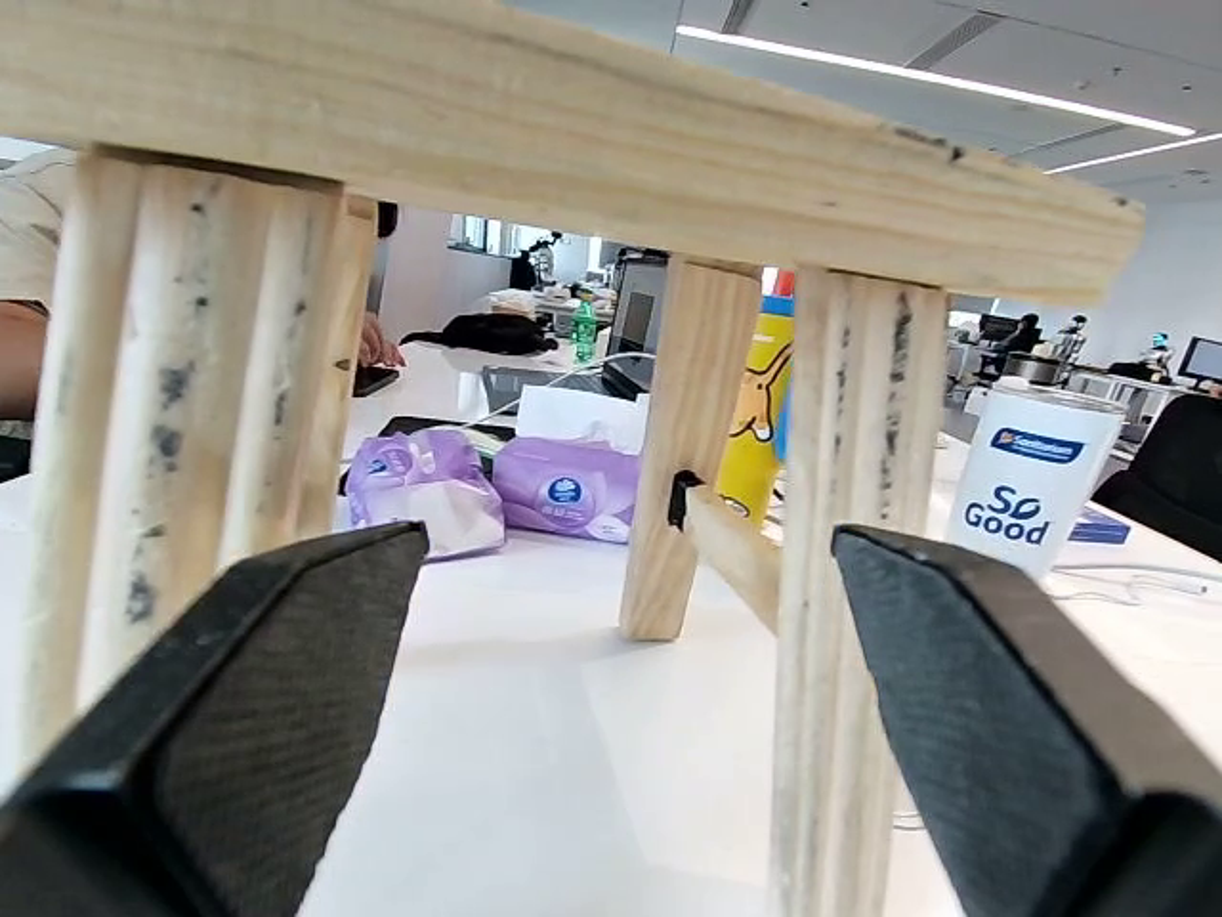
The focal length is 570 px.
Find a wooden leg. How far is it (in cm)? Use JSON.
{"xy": [711, 310], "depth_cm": 24.1}
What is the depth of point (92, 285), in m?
0.102
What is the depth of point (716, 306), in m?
0.241
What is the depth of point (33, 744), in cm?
11.5
